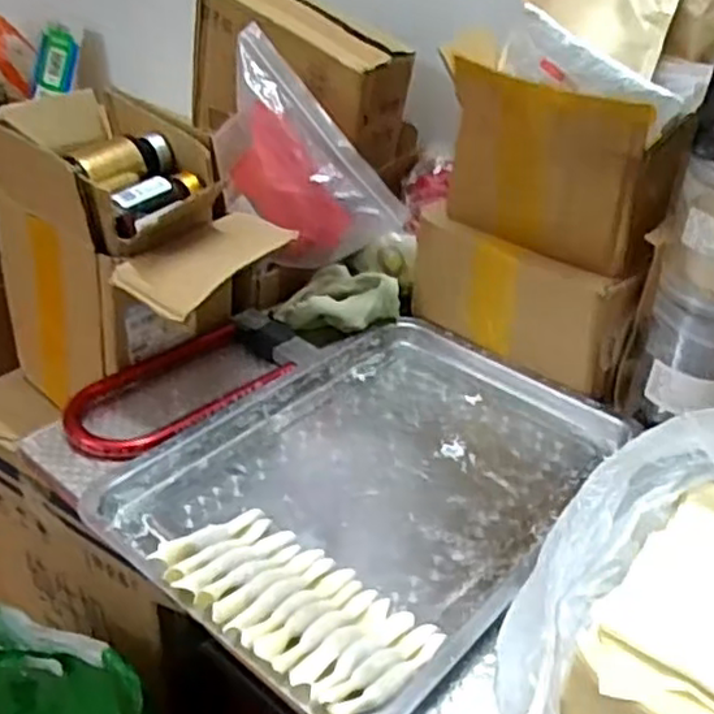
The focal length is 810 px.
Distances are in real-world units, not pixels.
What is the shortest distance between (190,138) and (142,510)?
33.2 centimetres

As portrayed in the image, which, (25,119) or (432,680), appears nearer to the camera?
(432,680)

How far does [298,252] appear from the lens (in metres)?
0.83

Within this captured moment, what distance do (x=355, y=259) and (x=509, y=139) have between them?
0.26 m

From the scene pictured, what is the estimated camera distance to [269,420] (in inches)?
27.63

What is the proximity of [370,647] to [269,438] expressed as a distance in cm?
23.3

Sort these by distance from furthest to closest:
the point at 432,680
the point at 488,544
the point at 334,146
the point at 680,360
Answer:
the point at 334,146 → the point at 680,360 → the point at 488,544 → the point at 432,680

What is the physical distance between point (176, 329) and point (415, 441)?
0.828 ft

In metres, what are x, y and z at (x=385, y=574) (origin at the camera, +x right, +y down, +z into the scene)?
(0.020, 0.151, 0.565)

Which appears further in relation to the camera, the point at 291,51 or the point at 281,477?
the point at 291,51

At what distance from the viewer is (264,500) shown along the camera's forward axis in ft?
2.07

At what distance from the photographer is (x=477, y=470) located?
0.67m

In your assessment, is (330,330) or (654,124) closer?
(654,124)

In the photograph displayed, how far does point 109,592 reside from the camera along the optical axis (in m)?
0.77

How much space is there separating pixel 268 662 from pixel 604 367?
40.4 centimetres

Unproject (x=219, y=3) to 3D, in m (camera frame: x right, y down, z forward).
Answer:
(-0.148, -0.380, 0.877)

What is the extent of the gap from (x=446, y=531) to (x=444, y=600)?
59mm

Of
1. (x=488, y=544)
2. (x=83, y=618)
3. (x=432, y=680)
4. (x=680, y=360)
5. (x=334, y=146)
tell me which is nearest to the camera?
(x=432, y=680)

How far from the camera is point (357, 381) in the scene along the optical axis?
0.77m

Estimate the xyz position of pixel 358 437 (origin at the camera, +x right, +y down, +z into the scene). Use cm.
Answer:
(0.1, 6.9, 69.6)

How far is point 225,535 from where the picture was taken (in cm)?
58.0

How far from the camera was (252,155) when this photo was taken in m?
0.80

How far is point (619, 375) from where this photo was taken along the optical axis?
726 mm
